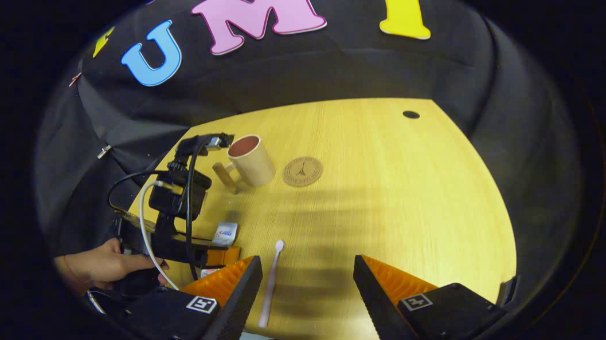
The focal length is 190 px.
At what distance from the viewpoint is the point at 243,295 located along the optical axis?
86 millimetres

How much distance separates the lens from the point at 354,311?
6.70 inches

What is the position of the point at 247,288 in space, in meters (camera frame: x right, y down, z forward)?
(-0.037, 0.088, 0.095)

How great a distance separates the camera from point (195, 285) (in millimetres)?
81

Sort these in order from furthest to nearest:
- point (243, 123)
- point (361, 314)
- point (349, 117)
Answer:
point (243, 123) > point (349, 117) > point (361, 314)

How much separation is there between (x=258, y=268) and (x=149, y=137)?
1.109 meters

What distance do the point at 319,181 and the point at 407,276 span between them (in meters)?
0.287

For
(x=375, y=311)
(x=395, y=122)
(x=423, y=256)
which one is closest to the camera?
(x=375, y=311)

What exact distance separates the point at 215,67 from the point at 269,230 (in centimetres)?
62.1

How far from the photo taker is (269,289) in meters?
0.218

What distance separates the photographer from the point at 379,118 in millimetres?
492

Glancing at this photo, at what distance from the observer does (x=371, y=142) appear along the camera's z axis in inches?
16.51

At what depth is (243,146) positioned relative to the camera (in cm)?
38.2

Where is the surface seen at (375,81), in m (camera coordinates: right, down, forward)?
(0.248, -0.350, 0.538)

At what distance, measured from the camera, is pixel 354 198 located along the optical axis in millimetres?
315

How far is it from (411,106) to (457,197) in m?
0.407

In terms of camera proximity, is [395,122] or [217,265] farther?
[395,122]

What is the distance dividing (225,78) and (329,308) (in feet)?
2.529

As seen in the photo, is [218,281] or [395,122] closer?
[218,281]

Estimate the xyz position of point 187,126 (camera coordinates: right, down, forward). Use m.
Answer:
(-0.582, -0.258, 0.783)

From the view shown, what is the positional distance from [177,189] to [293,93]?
57.1 centimetres

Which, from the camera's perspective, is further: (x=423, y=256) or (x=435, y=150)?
(x=435, y=150)

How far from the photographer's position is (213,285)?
86 mm
